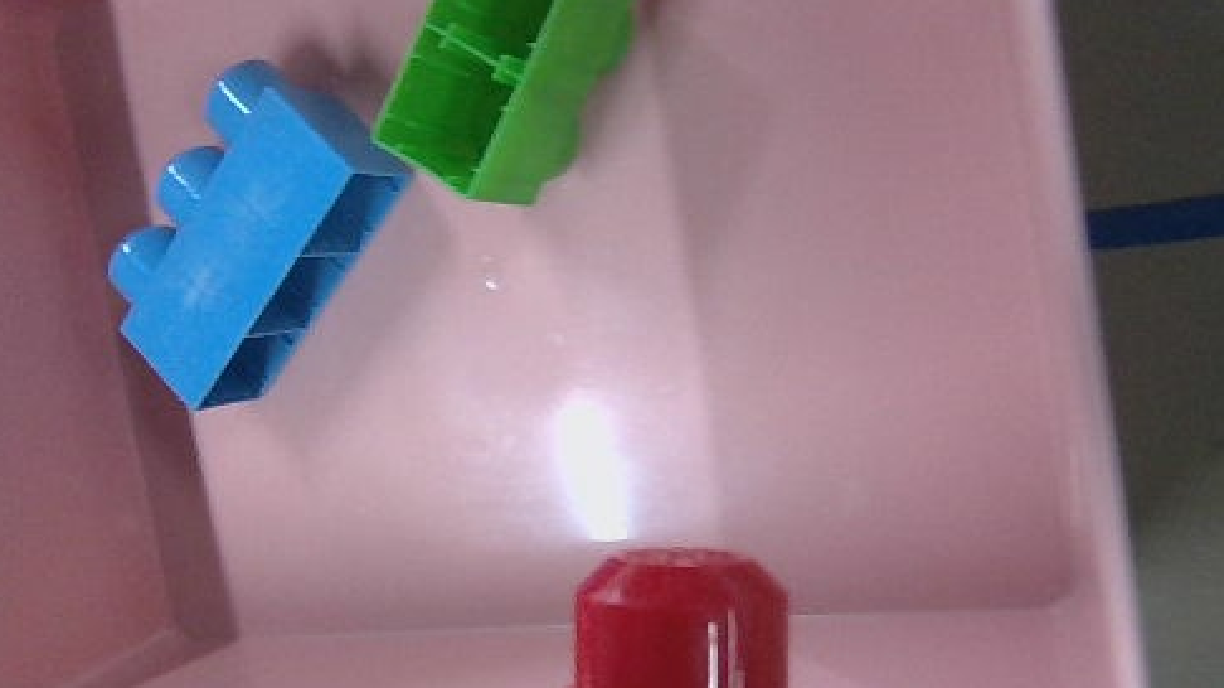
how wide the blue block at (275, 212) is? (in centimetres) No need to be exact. 6 centimetres
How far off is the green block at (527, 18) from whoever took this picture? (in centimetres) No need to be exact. 30 centimetres
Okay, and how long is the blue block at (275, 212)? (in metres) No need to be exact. 0.10 metres
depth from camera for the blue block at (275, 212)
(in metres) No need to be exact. 0.34 metres
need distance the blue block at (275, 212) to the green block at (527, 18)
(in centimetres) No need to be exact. 9 centimetres
